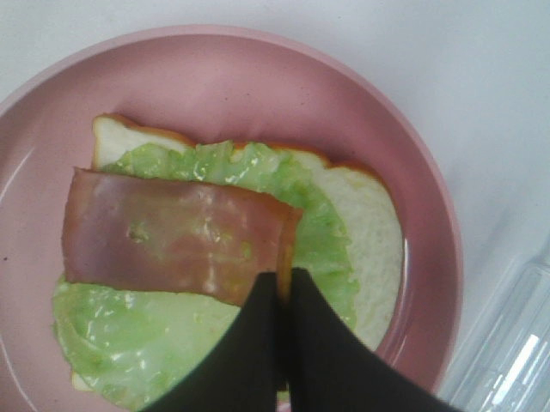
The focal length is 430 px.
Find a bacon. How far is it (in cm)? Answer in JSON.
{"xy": [138, 233], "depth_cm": 15.2}
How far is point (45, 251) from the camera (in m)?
0.18
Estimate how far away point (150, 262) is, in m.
0.15
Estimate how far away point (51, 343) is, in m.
0.18
